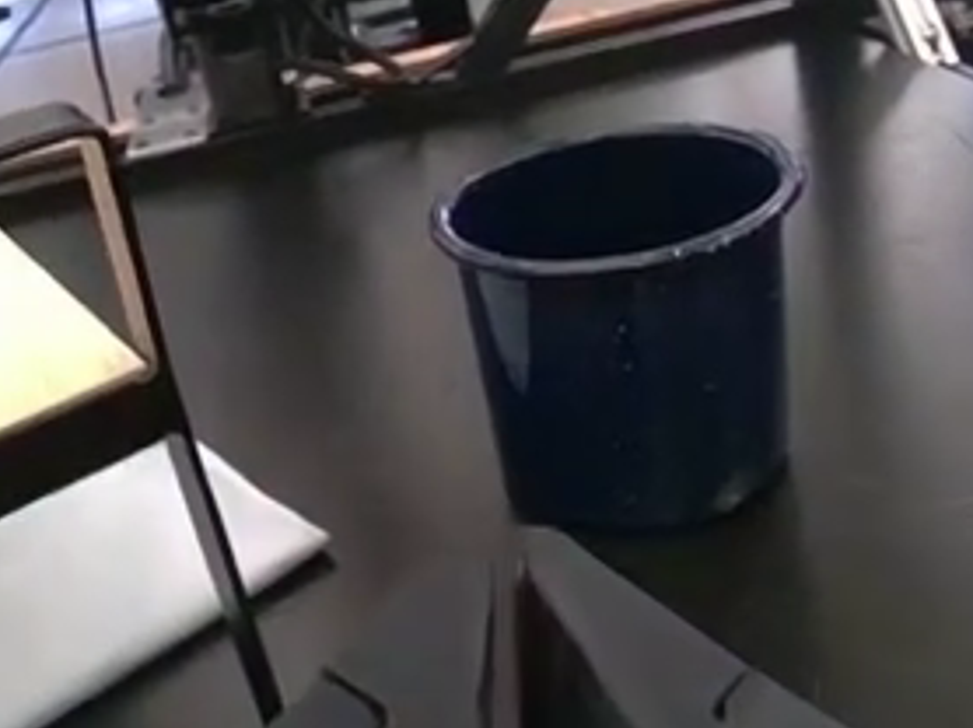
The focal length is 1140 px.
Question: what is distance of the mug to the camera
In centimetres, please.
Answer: 27.8

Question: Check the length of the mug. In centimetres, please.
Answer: 11.8

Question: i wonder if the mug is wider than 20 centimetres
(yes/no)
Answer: No

